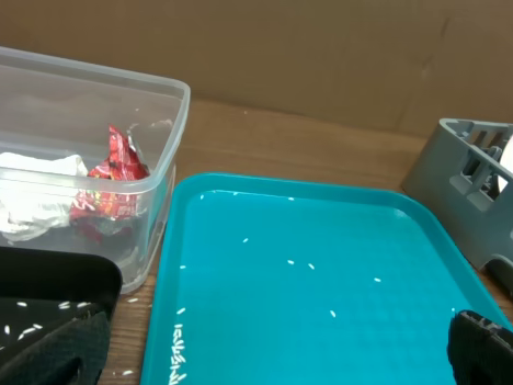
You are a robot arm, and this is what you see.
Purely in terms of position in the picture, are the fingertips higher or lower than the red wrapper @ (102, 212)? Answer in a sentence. In the picture, the fingertips appear lower than the red wrapper @ (102, 212).
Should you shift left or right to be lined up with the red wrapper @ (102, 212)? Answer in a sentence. With respect to the fingers, the red wrapper @ (102, 212) is located on the left.
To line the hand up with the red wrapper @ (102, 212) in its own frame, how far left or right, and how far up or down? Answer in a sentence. To line the gripper up with the red wrapper @ (102, 212) in its own frame, it should move 11.4 cm to the left and 3.6 cm down.
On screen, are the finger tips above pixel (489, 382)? Yes.
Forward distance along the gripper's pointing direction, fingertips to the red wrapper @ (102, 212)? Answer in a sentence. Along the gripper's pointing direction, the red wrapper @ (102, 212) lies ahead of the fingertips by 13.0 cm.
